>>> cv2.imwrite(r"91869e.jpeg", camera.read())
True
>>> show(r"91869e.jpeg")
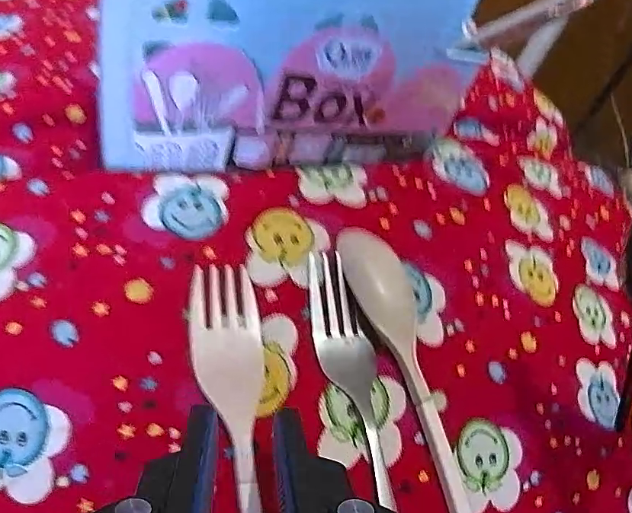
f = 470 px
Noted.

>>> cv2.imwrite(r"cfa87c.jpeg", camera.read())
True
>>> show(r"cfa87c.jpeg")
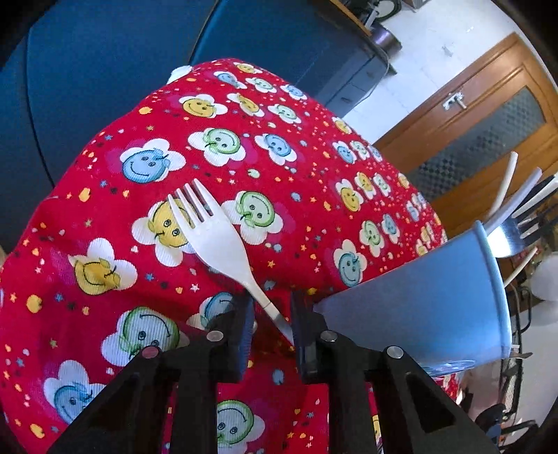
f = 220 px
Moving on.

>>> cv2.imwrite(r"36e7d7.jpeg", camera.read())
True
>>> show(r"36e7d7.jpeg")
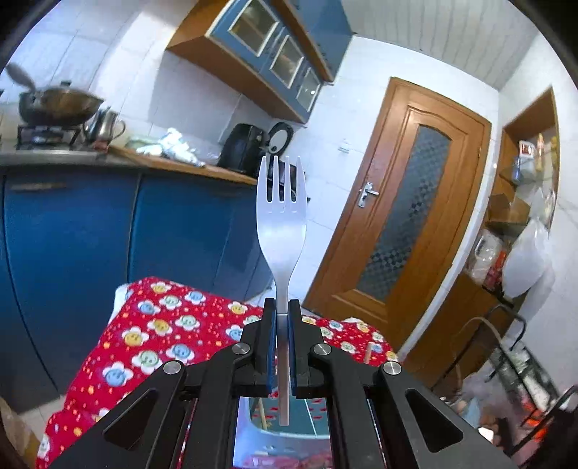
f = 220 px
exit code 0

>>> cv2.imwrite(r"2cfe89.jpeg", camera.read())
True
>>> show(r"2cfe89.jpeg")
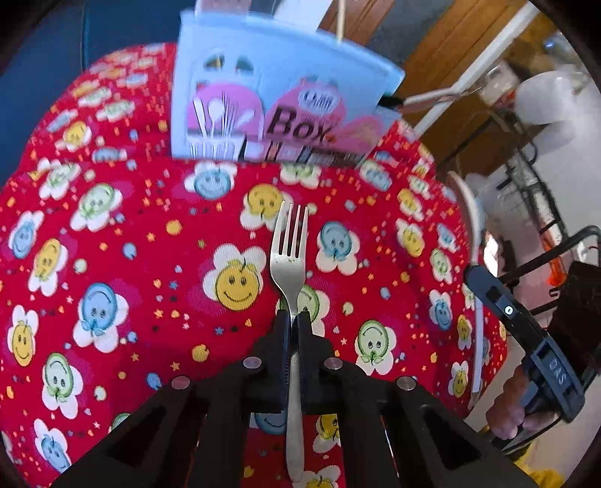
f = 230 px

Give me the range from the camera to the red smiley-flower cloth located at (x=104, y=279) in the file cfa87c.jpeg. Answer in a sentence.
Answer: The camera is 77 millimeters from the red smiley-flower cloth located at (x=104, y=279) in the file cfa87c.jpeg.
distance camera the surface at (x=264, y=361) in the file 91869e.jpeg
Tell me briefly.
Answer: Approximately 165 millimeters.
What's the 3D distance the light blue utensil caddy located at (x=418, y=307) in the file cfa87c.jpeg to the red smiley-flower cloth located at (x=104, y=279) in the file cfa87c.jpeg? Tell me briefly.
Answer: About 149 millimeters, straight-line.
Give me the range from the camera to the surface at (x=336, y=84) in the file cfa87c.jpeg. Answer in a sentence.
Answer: It's roughly 825 millimeters from the lens.
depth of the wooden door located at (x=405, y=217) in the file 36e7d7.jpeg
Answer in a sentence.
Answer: I'd say 1325 millimeters.
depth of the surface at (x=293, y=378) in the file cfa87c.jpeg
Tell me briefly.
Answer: Close to 104 millimeters.
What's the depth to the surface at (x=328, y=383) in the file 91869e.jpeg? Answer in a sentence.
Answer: Its depth is about 167 millimeters.
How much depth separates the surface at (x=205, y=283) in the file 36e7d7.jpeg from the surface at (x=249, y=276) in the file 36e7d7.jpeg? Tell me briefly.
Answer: 404 millimeters.
